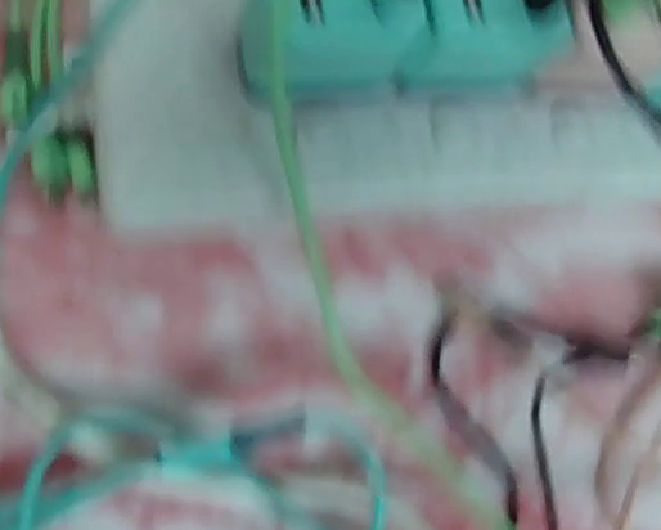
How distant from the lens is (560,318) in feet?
0.945

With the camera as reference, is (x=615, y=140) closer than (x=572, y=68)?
No

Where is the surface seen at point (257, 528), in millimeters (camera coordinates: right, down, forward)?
(-21, 77, 248)

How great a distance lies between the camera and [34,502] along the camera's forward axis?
0.230 m

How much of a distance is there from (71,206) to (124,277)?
2.7cm

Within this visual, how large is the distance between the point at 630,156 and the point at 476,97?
0.059m

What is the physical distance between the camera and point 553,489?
0.276 m

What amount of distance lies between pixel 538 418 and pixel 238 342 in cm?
10.2

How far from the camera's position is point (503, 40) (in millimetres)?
216

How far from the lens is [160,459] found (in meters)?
0.224

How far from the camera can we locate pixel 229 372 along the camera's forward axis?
255 millimetres

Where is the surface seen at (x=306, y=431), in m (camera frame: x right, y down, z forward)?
(-0.007, 0.050, 0.257)

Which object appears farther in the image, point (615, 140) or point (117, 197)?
point (615, 140)

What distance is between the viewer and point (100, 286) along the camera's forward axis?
0.249 metres

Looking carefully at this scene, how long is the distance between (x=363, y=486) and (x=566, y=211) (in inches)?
4.68

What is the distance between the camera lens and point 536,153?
26.3cm

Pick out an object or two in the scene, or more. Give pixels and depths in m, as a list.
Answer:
- strip (484, 144): 0.258 m

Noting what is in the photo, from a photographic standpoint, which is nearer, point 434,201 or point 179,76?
point 179,76
